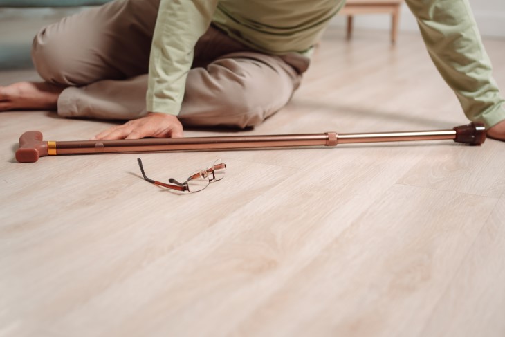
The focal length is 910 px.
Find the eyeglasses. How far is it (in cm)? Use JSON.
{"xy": [194, 178], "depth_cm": 147.1}
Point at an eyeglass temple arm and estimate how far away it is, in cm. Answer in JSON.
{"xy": [160, 183], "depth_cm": 144.4}
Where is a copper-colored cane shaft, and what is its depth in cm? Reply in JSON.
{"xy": [216, 144], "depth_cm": 159.6}
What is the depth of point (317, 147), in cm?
165.5
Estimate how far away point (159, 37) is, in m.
1.651
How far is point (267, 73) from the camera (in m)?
1.797
